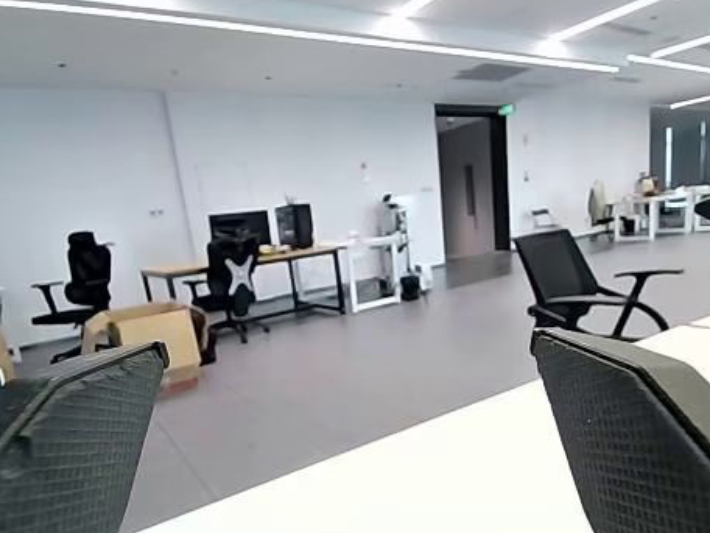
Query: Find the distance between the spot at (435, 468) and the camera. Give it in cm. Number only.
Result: 47.9
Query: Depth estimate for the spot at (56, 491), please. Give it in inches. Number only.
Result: 2.3
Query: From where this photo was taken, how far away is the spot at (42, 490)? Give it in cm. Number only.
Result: 5.5
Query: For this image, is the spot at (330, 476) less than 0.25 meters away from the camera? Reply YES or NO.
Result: NO
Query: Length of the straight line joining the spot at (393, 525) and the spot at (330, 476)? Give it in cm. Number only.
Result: 10.0
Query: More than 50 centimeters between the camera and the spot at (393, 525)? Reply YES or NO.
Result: NO
